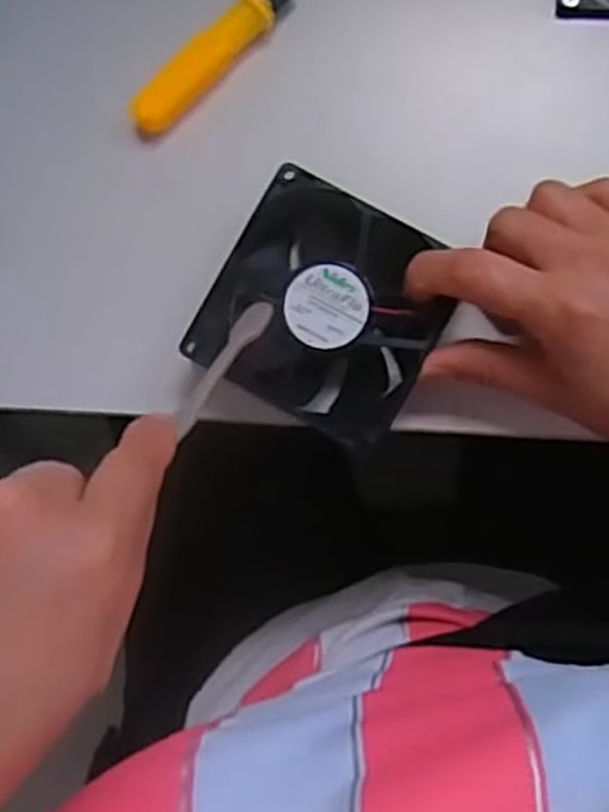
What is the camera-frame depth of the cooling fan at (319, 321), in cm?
36.7
